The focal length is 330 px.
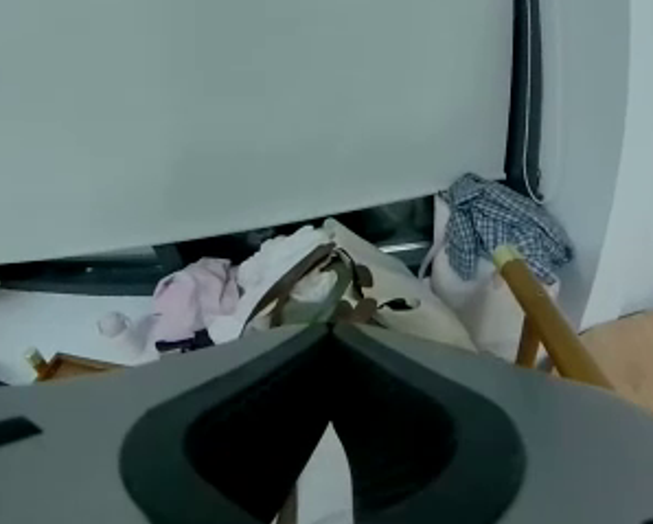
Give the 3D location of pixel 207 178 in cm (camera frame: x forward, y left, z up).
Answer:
(67.7, 26.1, 17.2)

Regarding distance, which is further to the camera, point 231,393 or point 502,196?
point 502,196

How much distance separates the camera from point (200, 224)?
2.483ft

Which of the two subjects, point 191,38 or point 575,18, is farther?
point 191,38

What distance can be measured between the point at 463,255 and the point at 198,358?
0.60 metres

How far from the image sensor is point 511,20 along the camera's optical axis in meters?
0.46

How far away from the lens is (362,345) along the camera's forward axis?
10.5 centimetres

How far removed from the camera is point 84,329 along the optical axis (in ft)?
3.08

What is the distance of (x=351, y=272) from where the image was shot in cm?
60.3

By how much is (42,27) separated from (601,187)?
108.8cm

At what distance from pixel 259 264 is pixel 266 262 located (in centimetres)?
2.2

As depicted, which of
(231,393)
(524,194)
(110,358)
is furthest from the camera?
(110,358)

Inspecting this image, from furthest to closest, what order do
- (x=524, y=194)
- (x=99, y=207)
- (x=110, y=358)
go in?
(x=110, y=358), (x=99, y=207), (x=524, y=194)

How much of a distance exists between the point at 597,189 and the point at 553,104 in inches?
7.22

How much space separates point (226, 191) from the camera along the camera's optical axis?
0.70 m

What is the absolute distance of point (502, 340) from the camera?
0.57 metres

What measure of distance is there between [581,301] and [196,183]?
80.6cm

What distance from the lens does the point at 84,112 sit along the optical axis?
56.9cm

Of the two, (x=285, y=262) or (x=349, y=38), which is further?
(x=285, y=262)

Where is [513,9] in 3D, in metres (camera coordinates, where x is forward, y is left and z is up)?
(0.442, -0.359, 0.450)

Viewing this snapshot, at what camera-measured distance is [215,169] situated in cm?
66.5

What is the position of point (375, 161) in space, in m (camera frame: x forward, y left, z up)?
(0.659, -0.104, 0.207)

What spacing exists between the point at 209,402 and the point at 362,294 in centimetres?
51.0
